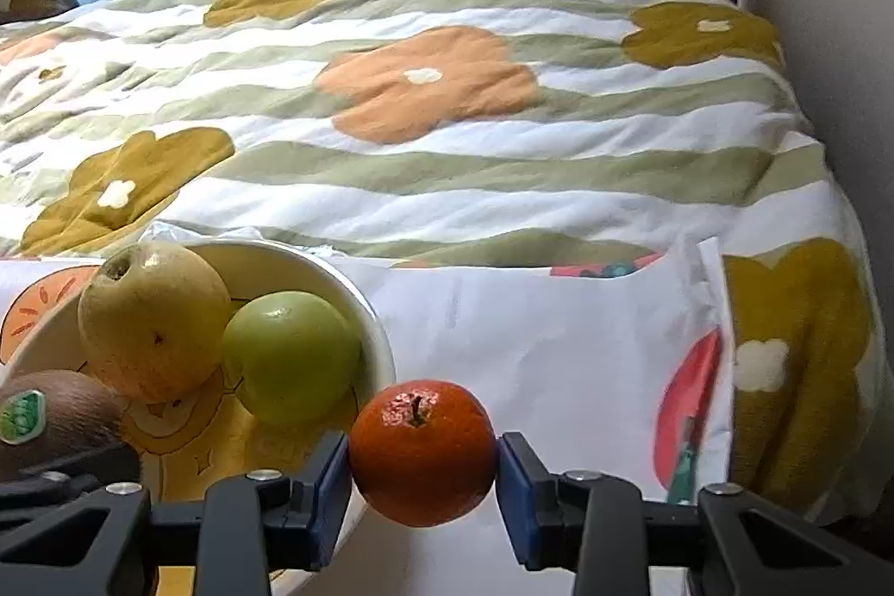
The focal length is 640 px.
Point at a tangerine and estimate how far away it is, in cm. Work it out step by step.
Position in the image: (421, 452)
Edge pixels: (400, 383), (446, 523)
Size in the image = sqrt((446 - 400)**2 + (523 - 383)**2) = 147 px
Real size ~ 3.1 cm
Distance = focal length * real size / size in the image = 640 * 3.1 / 147 = 13.5 cm
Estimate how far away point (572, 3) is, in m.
0.888
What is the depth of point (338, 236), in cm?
62.6
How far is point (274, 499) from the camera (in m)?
0.100
